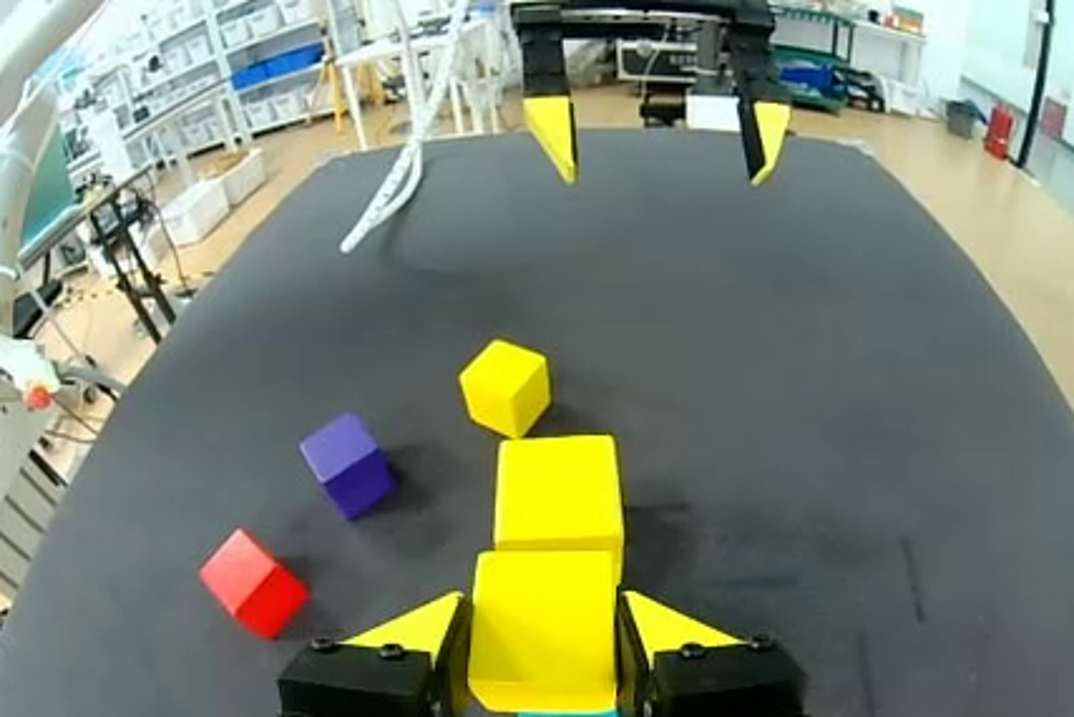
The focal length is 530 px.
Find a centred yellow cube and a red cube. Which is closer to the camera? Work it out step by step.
Centred yellow cube: pixel (509, 376), depth: about 24.2 cm
Red cube: pixel (257, 589), depth: about 17.3 cm
Depths: 17.3 < 24.2
Closer: red cube
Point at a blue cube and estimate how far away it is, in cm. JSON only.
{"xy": [340, 451], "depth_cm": 21.6}
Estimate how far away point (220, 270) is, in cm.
41.2
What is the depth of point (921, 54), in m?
2.94
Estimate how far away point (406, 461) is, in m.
0.25
